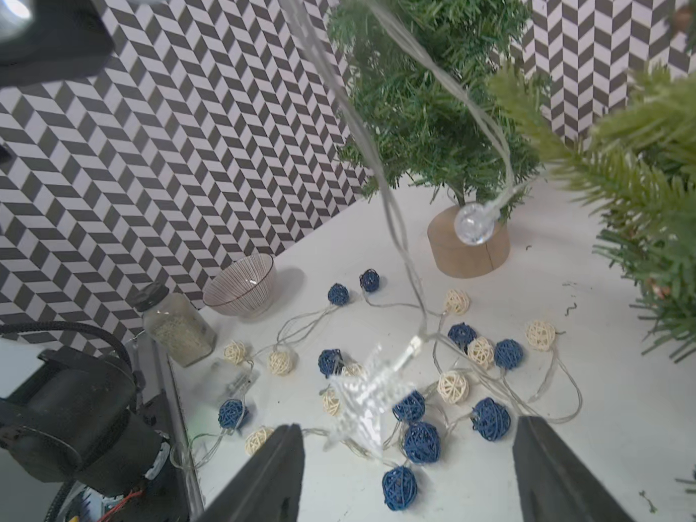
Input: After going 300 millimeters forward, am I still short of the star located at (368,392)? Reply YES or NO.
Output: NO
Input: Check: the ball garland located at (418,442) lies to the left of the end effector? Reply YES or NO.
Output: NO
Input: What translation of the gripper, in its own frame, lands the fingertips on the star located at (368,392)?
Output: left 4 millimeters, then down 204 millimeters, then forward 187 millimeters
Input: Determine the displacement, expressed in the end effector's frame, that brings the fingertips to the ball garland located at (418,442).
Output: right 40 millimeters, then down 186 millimeters, then forward 123 millimeters
